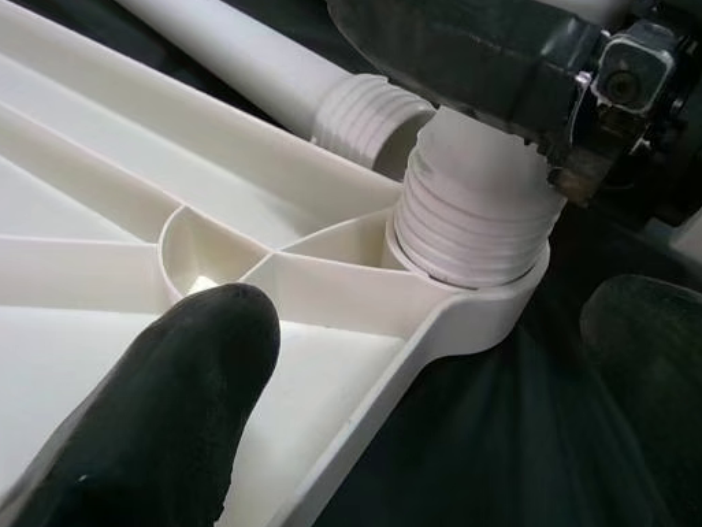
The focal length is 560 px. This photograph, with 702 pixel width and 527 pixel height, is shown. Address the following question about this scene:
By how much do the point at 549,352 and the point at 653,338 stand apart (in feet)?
0.453

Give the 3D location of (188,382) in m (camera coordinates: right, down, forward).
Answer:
(-0.020, 0.015, 0.068)

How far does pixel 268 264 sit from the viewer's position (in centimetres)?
17.2

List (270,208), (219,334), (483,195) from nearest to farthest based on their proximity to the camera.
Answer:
1. (219,334)
2. (483,195)
3. (270,208)

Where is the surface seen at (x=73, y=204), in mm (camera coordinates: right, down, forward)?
(-106, -22, 217)

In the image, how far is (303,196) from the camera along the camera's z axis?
217mm

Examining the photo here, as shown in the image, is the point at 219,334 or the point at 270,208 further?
the point at 270,208

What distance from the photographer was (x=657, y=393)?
0.076 meters

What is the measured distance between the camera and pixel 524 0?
0.094m

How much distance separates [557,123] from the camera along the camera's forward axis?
0.096 metres

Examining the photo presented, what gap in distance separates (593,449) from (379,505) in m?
0.076

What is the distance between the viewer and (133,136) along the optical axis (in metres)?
0.248

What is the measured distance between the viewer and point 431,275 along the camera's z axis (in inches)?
7.06

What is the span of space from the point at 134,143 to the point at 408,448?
172mm

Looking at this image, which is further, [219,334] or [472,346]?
[472,346]

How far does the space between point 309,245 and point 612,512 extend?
129mm

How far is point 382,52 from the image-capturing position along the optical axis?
0.107 m

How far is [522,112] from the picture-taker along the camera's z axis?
0.097 metres

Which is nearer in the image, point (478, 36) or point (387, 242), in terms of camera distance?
point (478, 36)

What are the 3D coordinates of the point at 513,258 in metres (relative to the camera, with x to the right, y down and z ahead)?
(0.052, -0.002, 0.175)

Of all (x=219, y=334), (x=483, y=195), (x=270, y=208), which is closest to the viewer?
(x=219, y=334)

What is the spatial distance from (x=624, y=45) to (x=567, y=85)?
0.41 inches
